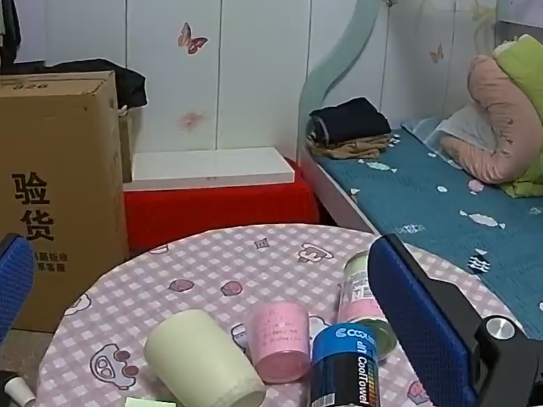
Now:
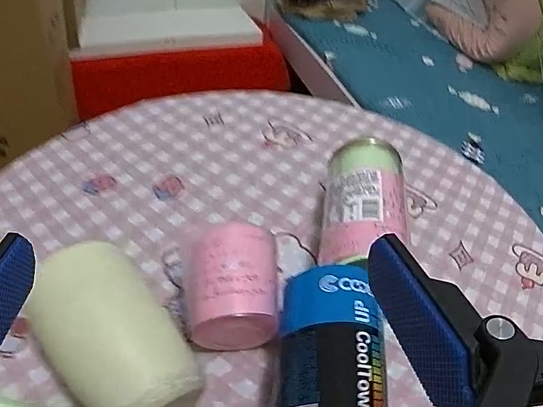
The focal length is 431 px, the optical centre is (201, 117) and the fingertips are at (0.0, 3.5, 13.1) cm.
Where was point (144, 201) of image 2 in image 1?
[215, 296]
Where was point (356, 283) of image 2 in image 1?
[358, 332]
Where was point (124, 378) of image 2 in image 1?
[214, 382]
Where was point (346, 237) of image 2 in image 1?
[354, 309]
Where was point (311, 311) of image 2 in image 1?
[329, 348]
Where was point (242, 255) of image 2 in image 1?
[287, 319]
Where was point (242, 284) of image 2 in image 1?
[287, 334]
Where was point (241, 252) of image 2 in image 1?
[286, 317]
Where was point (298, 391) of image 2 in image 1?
[321, 390]
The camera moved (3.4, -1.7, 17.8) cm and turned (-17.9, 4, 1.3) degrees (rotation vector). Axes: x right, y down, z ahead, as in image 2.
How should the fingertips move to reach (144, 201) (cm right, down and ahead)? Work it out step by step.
Match in image 1: (215, 296)
Lens distortion: too large to triangulate
Depth by eye ~ 38.1 cm
Right of the camera ~ -5.2 cm
Down from the camera ~ 7.5 cm
Offset = (right, down, depth) - fingertips = (-5.2, 7.5, 38.1) - (0.0, 3.5, 13.1) = (-5.2, 4.0, 25.0) cm
Is that point where the fingertips would close? no
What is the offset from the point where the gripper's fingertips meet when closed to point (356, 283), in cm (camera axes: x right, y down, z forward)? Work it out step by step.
Match in image 1: (358, 332)
Lens distortion: too large to triangulate
Depth by eye ~ 23.0 cm
Right of the camera ~ 9.2 cm
Down from the camera ~ 9.8 cm
Offset = (right, down, depth) - fingertips = (9.2, 9.8, 23.0) - (0.0, 3.5, 13.1) = (9.2, 6.3, 9.9) cm
Is that point where the fingertips would close? no
